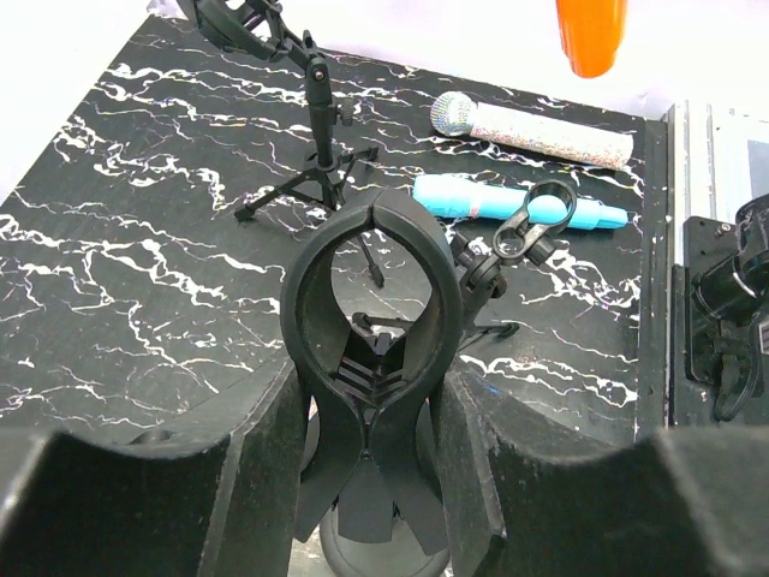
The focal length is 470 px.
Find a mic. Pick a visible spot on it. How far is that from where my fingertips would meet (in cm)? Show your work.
Where the fingertips would meet: pixel (369, 350), depth ≈ 14.9 cm
Mic: pixel (454, 114), depth ≈ 54.2 cm
Ahead = object depth - fingertip depth = 54.2 - 14.9 = 39.3 cm
Right of the fingertips ≈ 9.3 cm
Down from the fingertips ≈ -22.3 cm
Total distance = sqrt(ahead^2 + right^2 + down^2) = sqrt(39.3^2 + 9.3^2 + (-22.3)^2) = 46.1 cm
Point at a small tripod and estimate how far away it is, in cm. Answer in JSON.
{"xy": [228, 27], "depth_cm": 27.5}
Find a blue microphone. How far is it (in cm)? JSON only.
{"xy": [449, 197], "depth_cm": 49.8}
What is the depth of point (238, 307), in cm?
47.6
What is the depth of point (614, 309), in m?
0.487
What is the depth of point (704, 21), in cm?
52.8
